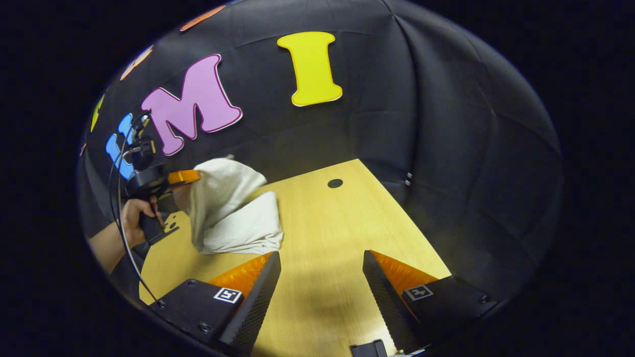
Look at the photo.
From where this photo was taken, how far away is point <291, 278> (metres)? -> 0.305 m.
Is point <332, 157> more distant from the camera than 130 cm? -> No.
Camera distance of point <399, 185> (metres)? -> 0.730 m.
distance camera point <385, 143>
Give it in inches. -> 24.4 in.
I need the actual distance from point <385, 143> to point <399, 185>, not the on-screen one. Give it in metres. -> 0.262 m.
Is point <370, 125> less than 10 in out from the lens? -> No.
